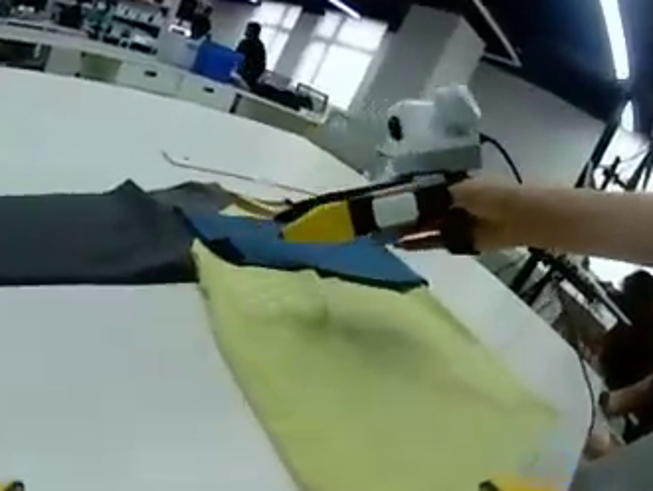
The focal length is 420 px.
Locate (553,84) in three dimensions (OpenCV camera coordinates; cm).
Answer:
(293.0, -211.6, 445.7)

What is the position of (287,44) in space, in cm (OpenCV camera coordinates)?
(-50.0, -337.7, 640.0)

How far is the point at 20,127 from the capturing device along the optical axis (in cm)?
40.7

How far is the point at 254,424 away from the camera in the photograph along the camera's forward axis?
196mm

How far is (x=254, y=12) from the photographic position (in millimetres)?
6906

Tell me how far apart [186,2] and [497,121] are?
4037 mm

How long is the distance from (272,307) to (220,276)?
4.5 centimetres

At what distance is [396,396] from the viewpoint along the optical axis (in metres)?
0.278

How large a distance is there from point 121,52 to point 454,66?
3463 mm

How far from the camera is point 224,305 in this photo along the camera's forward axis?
10.63 inches

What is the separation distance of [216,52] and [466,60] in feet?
10.310

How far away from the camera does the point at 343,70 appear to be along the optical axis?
5782mm

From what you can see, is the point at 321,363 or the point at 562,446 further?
the point at 562,446

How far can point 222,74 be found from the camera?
2.516 metres

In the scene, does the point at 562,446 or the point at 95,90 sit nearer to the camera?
the point at 562,446

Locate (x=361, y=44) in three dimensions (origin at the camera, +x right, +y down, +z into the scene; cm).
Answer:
(61.6, -298.0, 568.6)

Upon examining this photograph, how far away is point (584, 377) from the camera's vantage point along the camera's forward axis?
2.146 feet

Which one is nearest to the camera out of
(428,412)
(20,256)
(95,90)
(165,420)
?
(165,420)

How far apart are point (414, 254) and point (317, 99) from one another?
14.129 feet

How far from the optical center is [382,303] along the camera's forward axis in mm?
412

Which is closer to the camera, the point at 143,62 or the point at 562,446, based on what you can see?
the point at 562,446

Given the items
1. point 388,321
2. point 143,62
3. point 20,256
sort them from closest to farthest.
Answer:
point 20,256 → point 388,321 → point 143,62

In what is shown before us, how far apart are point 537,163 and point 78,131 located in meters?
5.102
